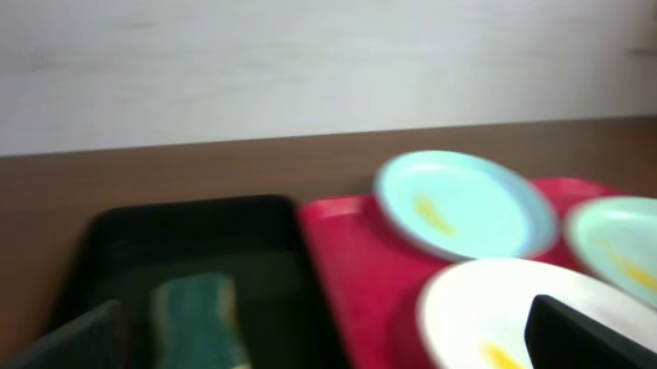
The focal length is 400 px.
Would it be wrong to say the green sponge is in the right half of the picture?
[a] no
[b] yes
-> [b]
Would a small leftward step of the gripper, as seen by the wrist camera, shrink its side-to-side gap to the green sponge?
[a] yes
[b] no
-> [a]
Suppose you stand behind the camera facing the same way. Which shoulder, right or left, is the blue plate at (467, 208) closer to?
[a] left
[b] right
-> [b]
